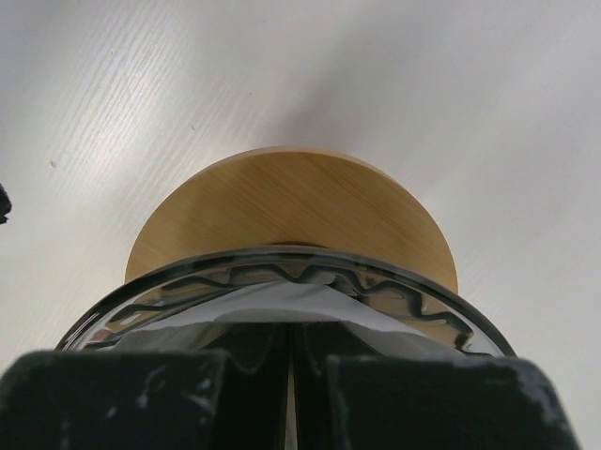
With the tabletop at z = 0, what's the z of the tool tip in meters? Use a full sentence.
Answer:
The tool tip's height over the tabletop is 0.13 m.
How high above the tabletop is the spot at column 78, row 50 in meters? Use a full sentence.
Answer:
Measured up from the tabletop, the spot at column 78, row 50 is at 0.00 m.
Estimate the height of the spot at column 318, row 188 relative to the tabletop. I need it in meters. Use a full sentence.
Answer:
Relative to the tabletop, the height of the spot at column 318, row 188 is 0.15 m.
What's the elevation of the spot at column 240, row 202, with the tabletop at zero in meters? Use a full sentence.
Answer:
Relative to the tabletop, the height of the spot at column 240, row 202 is 0.15 m.
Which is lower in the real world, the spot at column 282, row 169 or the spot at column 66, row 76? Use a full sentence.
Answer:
Of the spot at column 282, row 169 and the spot at column 66, row 76, the spot at column 66, row 76 is lower.
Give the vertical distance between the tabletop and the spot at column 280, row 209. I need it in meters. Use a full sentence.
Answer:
Measured up from the tabletop, the spot at column 280, row 209 is at 0.15 m.
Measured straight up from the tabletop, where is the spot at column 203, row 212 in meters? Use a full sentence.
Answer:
The spot at column 203, row 212 is 0.15 m above the tabletop.
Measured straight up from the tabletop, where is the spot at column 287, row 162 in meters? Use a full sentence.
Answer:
Relative to the tabletop, the height of the spot at column 287, row 162 is 0.15 m.
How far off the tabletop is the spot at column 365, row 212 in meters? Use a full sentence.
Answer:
Relative to the tabletop, the height of the spot at column 365, row 212 is 0.15 m.
